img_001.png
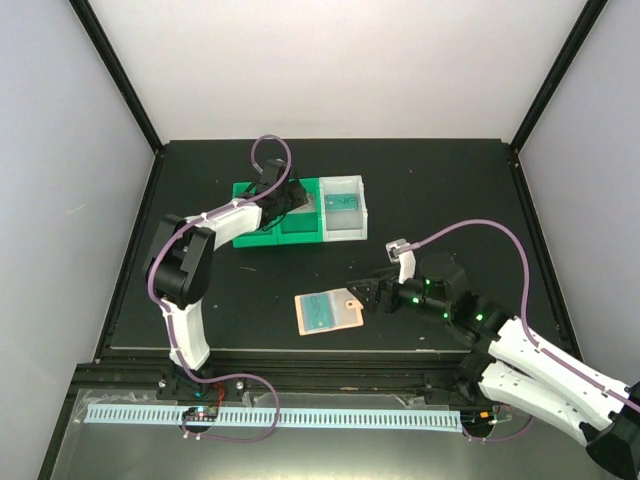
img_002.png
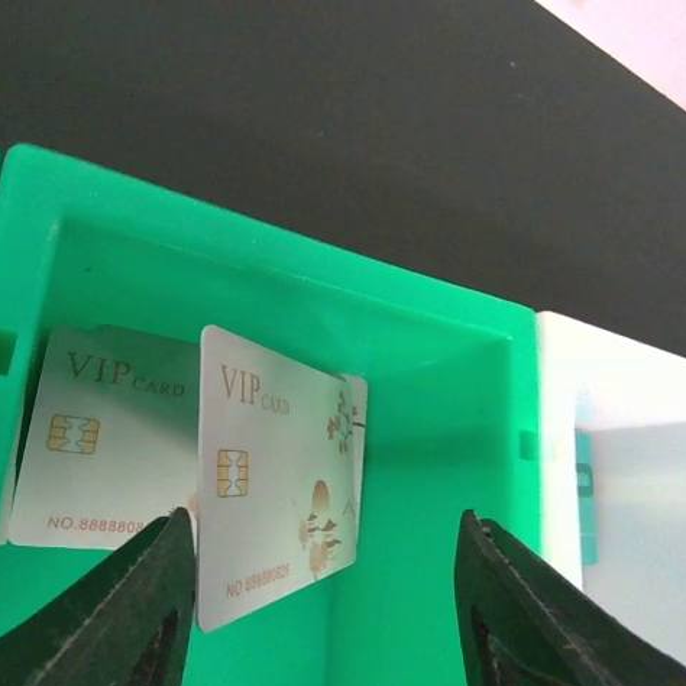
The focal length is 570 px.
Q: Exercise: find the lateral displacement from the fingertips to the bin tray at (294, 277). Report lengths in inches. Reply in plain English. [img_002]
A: About 0.3 in left.
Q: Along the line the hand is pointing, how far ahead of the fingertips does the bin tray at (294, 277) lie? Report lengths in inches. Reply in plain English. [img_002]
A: The bin tray at (294, 277): 1.4 in.
